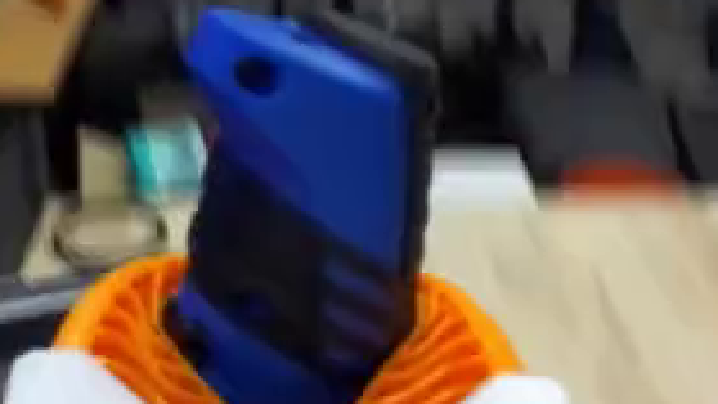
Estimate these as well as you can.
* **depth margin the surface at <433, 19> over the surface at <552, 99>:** 3.2 feet.
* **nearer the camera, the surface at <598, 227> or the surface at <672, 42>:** The surface at <598, 227>.
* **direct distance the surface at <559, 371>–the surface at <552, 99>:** 3.6 feet.
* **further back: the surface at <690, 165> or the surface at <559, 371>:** The surface at <690, 165>.
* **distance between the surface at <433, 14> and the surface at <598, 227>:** 6.4 feet.
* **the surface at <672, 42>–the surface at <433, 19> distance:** 2.4 feet.
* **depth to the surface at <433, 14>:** 9.1 feet.
